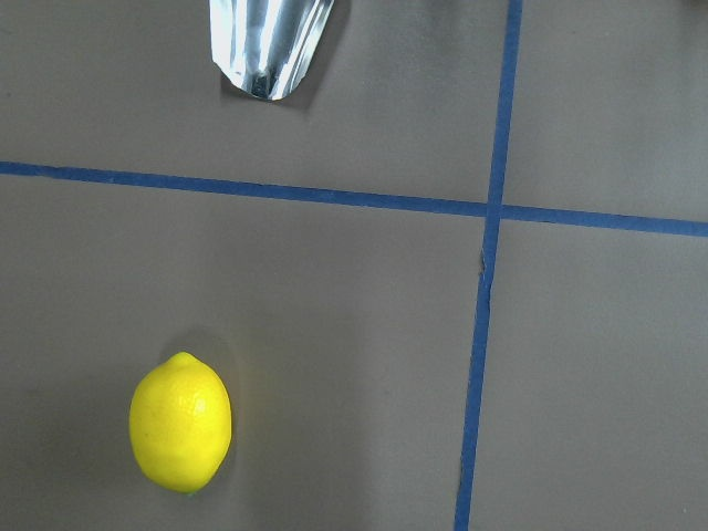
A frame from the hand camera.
Seen from the camera, pixel column 123, row 373 lies at a depth of 39.0 cm.
Along the camera's viewing axis, pixel column 483, row 407 is 36.5 cm out.
Pixel column 562, row 21 sits 36.3 cm from the camera.
The distance between the lens and pixel column 82, row 391 is 39.2 cm.
The distance from the camera to pixel column 264, row 467 is 37.9 cm.
The z-distance from the camera to pixel column 561, row 181 is 36.2 cm.
The actual distance between pixel column 561, row 181 and pixel column 562, row 21 is close to 11.4 cm.
Pixel column 82, row 391 and pixel column 264, row 467 are 15.3 cm apart.
